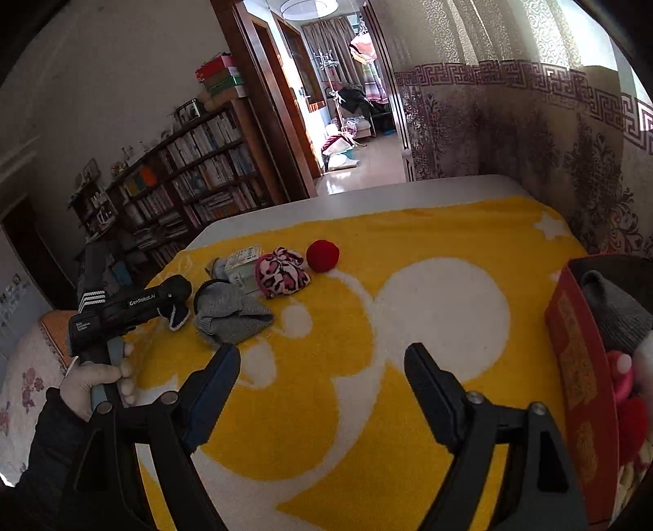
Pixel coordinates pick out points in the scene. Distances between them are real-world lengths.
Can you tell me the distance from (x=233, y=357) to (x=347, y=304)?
166 millimetres

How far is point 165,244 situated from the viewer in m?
1.97

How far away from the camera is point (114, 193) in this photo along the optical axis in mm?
1663

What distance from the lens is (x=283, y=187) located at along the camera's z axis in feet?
5.46

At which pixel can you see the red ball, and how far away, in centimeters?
[323, 255], 29.5 centimeters

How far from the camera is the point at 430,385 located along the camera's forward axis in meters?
0.08

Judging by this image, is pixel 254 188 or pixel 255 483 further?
pixel 254 188

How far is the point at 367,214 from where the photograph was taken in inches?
15.78

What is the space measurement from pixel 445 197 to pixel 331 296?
28.3 cm

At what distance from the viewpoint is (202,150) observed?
54.98 inches

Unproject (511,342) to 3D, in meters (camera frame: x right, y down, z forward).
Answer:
(0.159, 0.053, 0.160)

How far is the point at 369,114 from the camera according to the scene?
3465mm

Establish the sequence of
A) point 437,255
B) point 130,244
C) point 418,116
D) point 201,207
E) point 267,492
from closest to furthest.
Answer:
point 267,492 < point 437,255 < point 418,116 < point 201,207 < point 130,244

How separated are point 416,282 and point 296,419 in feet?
0.58

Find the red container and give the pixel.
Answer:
(580, 368)

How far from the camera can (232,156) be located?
1418 millimetres

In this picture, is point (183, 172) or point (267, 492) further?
point (183, 172)

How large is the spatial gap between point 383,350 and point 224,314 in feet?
0.51

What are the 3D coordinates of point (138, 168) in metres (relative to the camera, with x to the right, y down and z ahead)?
(-1.520, -0.923, 1.519)
